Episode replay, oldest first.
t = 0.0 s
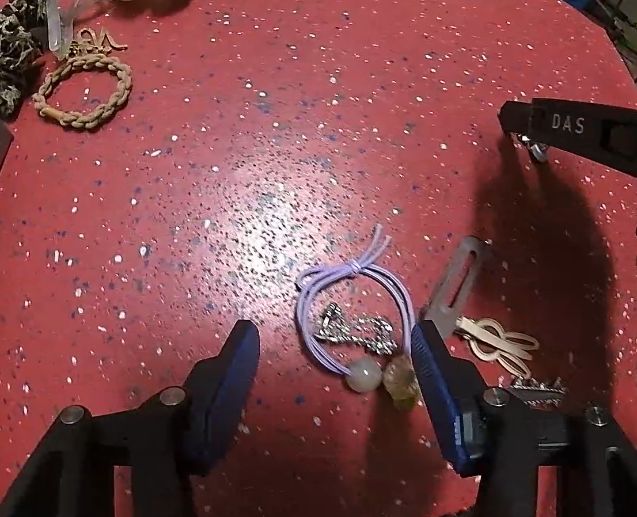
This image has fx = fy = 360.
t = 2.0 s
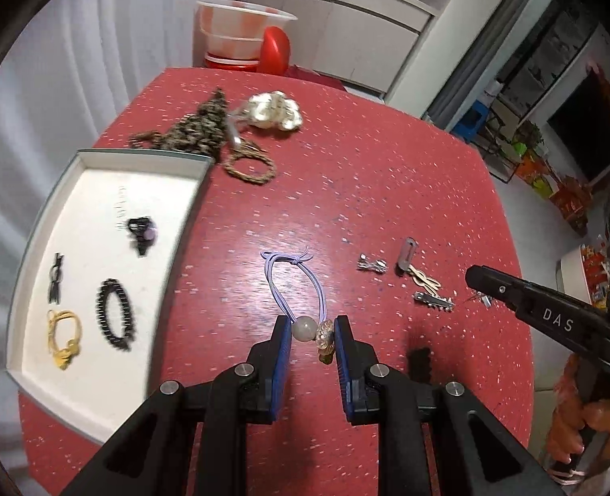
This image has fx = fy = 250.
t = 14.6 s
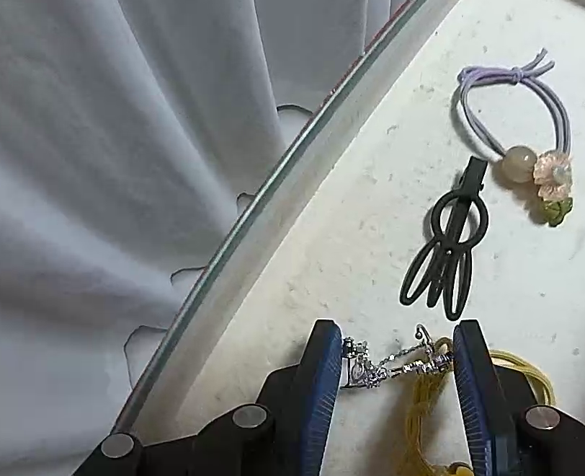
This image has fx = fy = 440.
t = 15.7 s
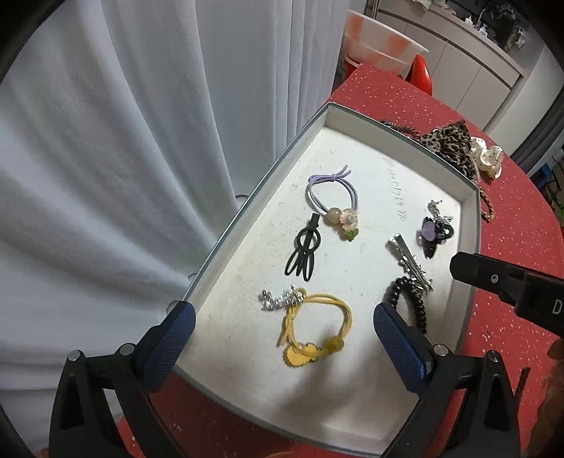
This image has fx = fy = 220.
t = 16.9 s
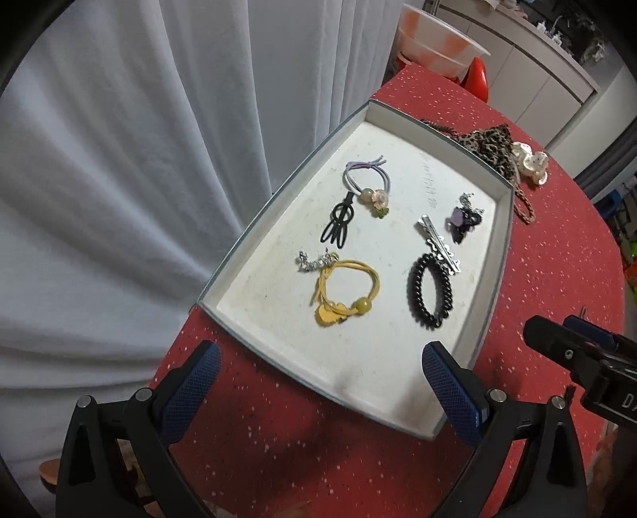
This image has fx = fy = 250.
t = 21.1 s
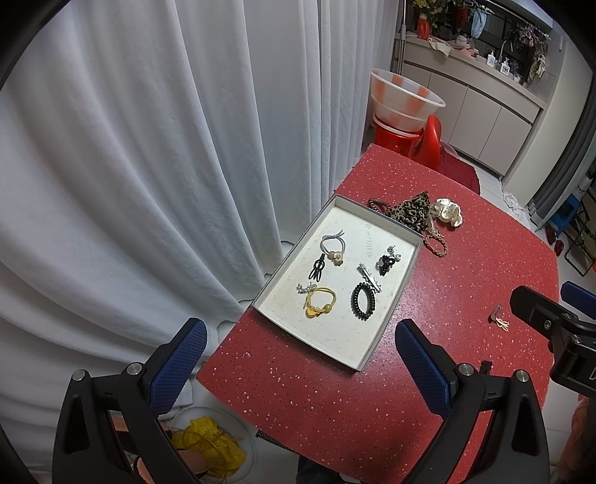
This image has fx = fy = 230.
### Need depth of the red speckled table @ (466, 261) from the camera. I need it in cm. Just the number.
42.1

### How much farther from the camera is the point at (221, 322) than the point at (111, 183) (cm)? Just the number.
64.5

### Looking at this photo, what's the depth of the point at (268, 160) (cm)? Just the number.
64.4

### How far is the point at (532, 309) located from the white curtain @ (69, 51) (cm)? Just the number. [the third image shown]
30.6

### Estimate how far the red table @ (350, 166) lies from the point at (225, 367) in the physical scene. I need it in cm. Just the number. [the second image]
28.6

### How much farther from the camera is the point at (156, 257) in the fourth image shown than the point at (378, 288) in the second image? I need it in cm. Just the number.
20.4

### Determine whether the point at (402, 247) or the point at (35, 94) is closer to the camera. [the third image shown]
point at (402, 247)

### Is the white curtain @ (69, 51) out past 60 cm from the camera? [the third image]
No

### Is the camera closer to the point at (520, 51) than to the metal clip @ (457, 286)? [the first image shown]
No

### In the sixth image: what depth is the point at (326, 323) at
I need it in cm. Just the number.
37.8

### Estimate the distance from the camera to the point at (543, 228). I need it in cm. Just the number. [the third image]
14.0

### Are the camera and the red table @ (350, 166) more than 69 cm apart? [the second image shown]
No

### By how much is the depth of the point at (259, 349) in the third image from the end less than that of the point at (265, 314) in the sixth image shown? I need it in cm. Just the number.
24.9

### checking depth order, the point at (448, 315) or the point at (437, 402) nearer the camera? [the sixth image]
point at (437, 402)

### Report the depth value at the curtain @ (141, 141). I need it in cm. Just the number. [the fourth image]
23.4

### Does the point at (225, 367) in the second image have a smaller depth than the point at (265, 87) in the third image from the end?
Yes

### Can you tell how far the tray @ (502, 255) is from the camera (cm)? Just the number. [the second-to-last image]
19.4

